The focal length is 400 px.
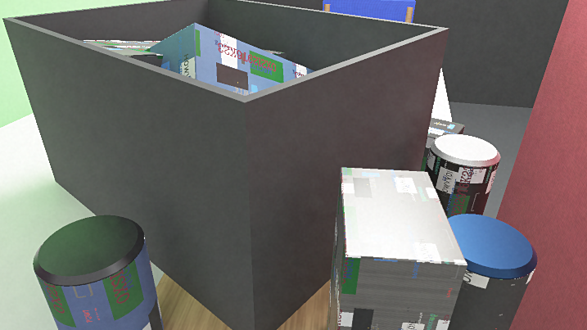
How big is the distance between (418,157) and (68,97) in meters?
0.400

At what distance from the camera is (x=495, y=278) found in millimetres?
253

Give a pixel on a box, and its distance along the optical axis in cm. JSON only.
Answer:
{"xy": [390, 273], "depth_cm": 20.6}

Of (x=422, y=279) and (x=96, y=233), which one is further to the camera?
(x=96, y=233)

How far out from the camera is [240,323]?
1.102 ft

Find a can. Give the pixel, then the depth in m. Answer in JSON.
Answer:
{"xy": [101, 293], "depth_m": 0.264}

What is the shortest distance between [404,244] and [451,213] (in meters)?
0.220

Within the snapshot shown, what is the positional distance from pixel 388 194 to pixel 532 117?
1331mm

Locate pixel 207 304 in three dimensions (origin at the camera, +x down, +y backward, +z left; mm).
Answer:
(129, -366, 79)

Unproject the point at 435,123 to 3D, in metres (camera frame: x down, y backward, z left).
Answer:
(-0.059, -0.569, -0.202)

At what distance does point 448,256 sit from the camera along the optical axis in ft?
0.667

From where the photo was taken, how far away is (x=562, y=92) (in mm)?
1136

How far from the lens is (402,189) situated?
25.7 cm

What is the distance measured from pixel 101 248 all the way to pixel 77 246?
0.018m

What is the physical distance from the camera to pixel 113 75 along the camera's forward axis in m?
0.321

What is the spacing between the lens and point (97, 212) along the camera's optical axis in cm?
48.1

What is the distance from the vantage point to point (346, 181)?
264 mm

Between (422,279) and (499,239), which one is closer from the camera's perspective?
(422,279)

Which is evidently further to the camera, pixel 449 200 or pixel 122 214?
pixel 122 214
